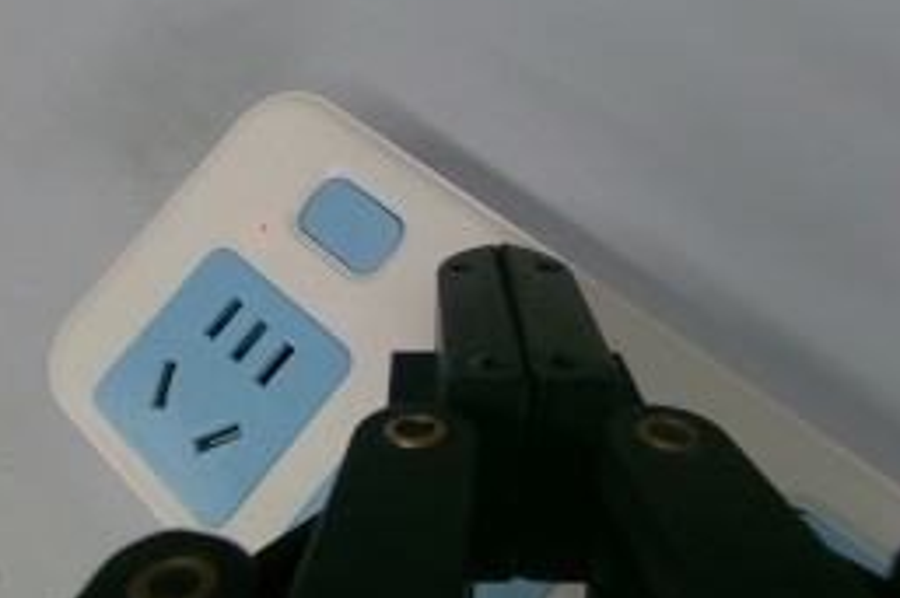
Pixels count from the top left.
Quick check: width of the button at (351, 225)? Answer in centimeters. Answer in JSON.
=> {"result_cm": 1.0}
